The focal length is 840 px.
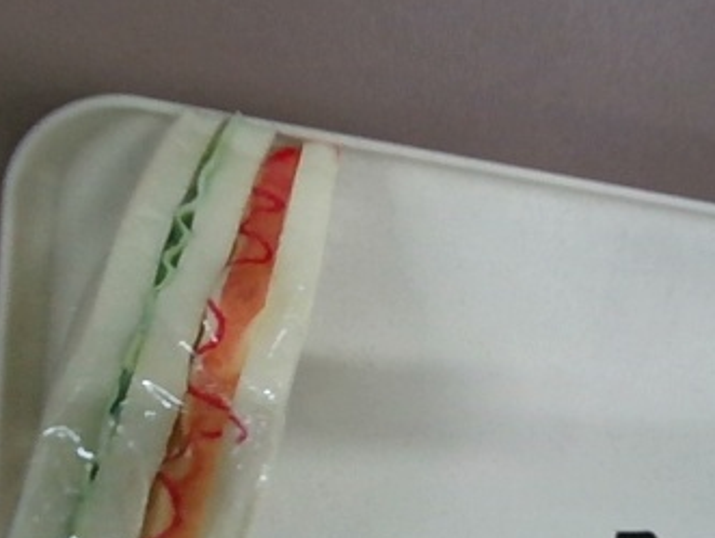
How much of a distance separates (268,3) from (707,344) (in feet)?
0.612

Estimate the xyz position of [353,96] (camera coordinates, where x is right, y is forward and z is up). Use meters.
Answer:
(-0.001, 0.265, 0.054)

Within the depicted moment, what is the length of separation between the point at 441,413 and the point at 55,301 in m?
0.130

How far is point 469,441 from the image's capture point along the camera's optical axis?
29.3 cm

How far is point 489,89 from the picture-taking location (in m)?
0.264

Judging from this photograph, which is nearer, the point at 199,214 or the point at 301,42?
the point at 199,214

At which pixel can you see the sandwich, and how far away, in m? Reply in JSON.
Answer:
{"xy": [204, 385], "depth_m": 0.207}

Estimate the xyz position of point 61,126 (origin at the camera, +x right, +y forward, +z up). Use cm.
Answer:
(-8.6, 26.5, 4.2)

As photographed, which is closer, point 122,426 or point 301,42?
point 122,426

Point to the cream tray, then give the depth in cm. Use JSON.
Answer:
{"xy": [698, 385], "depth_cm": 28.9}

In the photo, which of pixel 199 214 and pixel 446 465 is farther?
pixel 446 465

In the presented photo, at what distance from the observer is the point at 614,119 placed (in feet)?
0.871

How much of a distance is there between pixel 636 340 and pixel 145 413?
16.7cm

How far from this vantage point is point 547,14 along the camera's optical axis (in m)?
0.257

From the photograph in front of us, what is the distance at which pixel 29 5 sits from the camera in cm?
25.9

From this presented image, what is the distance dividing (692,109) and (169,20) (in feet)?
0.547

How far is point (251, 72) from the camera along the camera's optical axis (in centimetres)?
26.3

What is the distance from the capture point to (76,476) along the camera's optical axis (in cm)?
20.7

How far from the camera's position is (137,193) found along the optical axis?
9.14 inches
